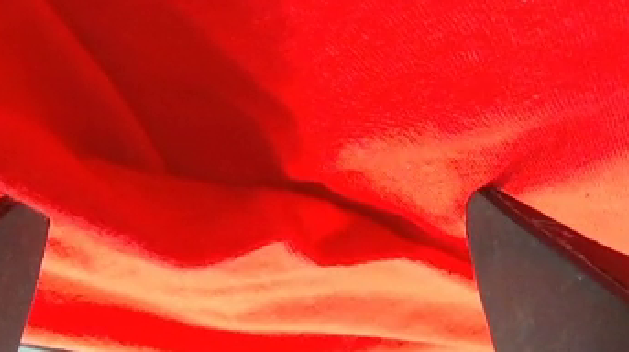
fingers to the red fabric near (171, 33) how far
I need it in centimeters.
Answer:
5.2 cm.
